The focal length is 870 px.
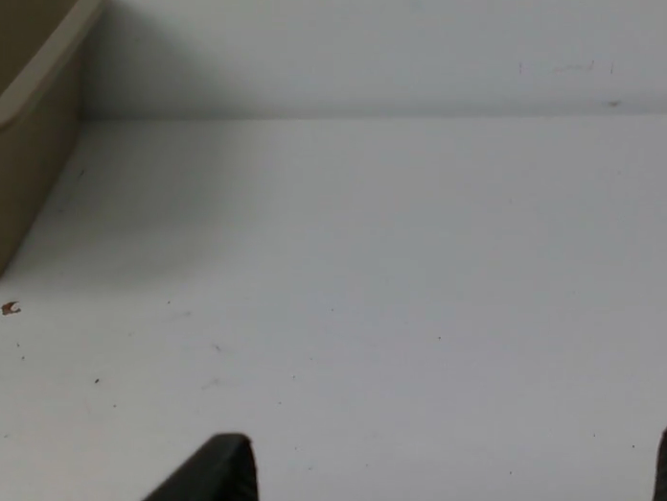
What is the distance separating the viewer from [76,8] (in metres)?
0.498

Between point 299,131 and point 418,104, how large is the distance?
8.3 cm

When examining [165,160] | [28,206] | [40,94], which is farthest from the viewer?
[165,160]

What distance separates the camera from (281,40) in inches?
22.15

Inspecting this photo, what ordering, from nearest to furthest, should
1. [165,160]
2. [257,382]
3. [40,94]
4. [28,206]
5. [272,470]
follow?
[272,470], [257,382], [40,94], [28,206], [165,160]

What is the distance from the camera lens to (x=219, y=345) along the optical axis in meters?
0.390

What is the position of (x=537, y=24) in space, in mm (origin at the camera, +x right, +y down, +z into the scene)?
(130, -145, 552)

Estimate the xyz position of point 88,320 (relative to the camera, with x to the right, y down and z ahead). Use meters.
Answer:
(-0.110, 0.032, 0.411)

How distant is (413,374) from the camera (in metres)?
0.367

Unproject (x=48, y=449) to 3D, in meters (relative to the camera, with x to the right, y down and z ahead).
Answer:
(-0.107, 0.075, 0.342)

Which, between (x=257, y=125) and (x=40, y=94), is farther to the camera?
(x=257, y=125)

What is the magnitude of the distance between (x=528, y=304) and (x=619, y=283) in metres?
0.051

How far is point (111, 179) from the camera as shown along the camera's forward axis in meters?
0.525

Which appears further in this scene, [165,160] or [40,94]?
[165,160]

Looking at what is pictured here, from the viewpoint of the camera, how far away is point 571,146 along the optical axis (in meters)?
0.542

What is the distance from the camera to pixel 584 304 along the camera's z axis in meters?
0.401

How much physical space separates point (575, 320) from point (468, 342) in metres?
0.053

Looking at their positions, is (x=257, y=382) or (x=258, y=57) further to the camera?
(x=258, y=57)

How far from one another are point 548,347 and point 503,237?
9.2 cm

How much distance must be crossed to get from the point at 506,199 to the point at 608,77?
0.148 m

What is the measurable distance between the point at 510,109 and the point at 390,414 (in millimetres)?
303

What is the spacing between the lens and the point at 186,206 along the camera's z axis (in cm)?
49.5

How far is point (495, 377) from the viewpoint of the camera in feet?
1.189
